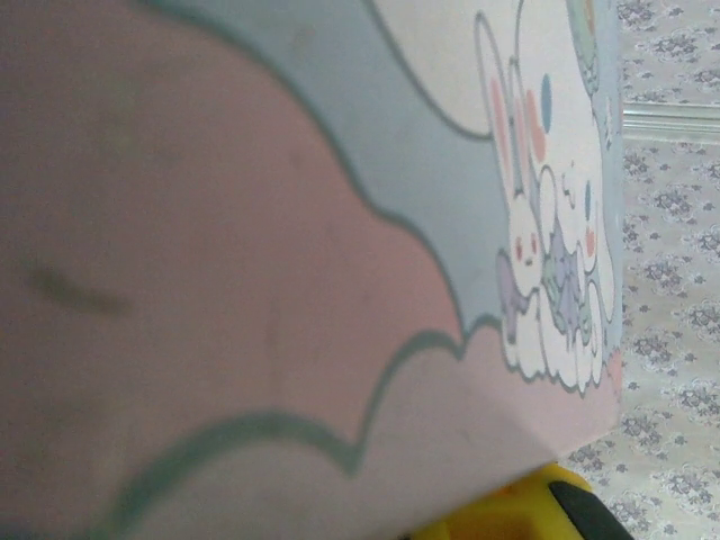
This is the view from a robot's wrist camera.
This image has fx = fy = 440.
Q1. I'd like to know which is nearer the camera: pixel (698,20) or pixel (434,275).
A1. Pixel (434,275), by the look of it.

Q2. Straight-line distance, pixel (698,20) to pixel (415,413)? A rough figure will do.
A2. It comes to 68 cm.

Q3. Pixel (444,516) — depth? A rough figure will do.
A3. 6 cm or so.

